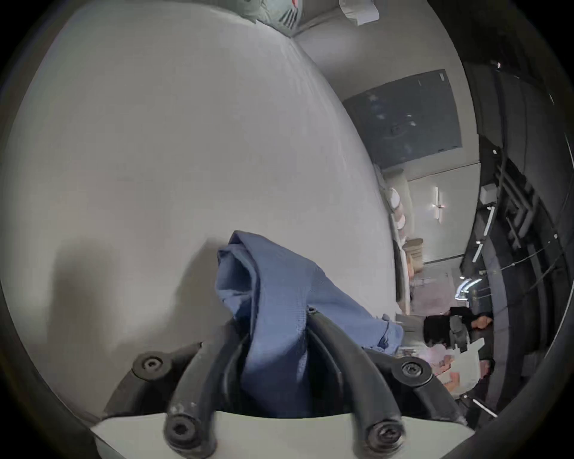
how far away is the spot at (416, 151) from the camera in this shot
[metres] About 2.224 metres
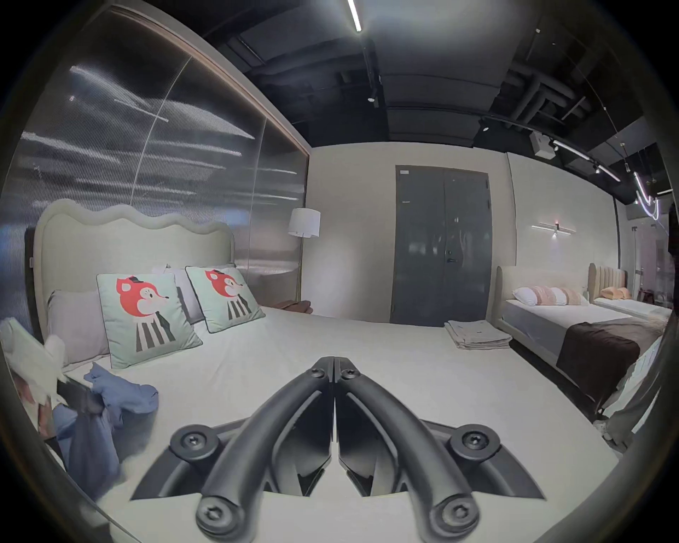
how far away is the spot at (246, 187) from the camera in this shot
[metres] About 1.725 metres
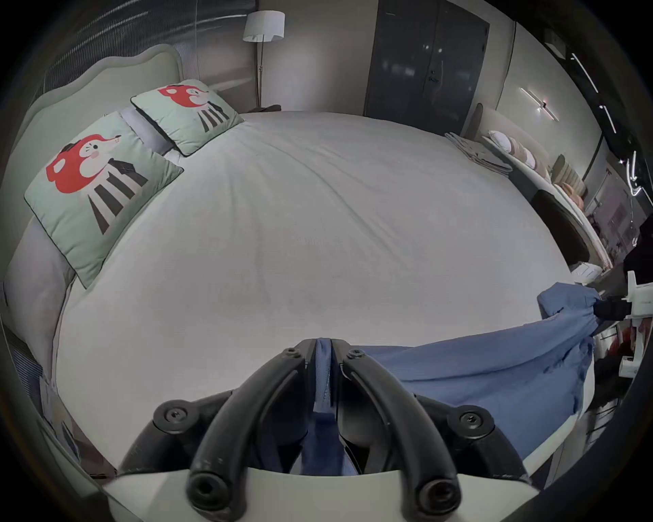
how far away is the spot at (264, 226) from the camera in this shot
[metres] About 0.308 metres
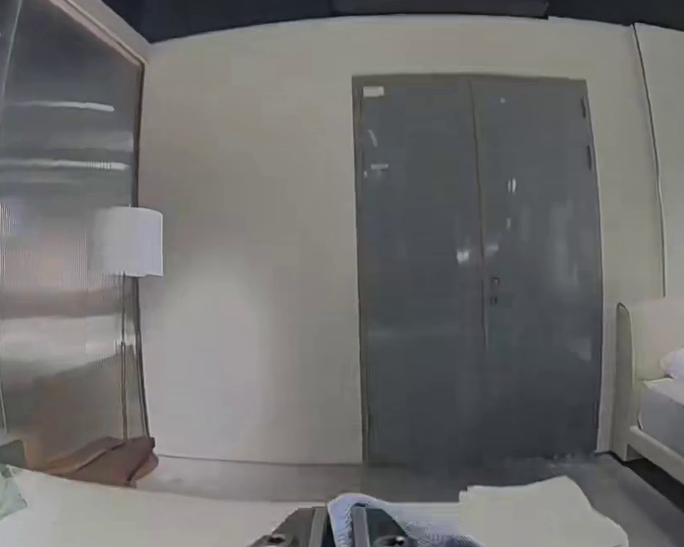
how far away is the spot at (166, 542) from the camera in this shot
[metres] About 0.877 metres
